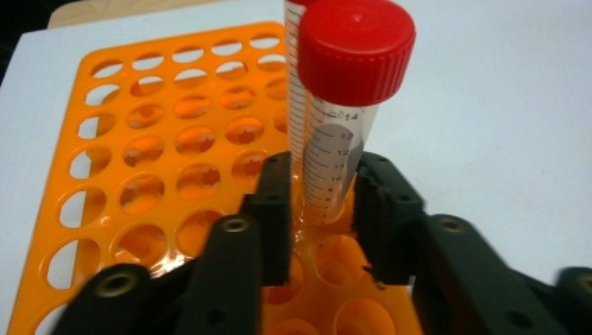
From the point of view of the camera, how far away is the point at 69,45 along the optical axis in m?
0.26

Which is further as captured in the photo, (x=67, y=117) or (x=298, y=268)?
(x=67, y=117)

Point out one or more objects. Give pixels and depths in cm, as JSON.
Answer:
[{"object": "orange rack", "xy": [147, 161], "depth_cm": 13.1}, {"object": "red-capped tube", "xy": [342, 131], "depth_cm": 6.7}]

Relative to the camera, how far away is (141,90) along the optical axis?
160 mm

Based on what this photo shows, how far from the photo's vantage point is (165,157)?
12.9cm

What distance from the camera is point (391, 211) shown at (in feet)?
0.24

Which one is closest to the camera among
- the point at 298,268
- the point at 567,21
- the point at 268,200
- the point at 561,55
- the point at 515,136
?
the point at 268,200

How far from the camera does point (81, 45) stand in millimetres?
261

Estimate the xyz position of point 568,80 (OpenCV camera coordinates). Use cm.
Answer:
(20.3, -6.5, 22.3)

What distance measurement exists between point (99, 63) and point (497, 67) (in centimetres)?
27.5

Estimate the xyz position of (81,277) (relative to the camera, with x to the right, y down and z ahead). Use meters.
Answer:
(-0.072, 0.037, 0.102)

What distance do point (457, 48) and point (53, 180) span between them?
28.4 cm

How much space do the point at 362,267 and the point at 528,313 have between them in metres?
0.06

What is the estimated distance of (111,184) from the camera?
12.1 cm

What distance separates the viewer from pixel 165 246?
106 millimetres

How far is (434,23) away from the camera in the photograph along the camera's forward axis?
0.27 metres

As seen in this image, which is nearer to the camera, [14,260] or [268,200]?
[268,200]

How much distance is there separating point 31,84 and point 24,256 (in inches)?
5.90
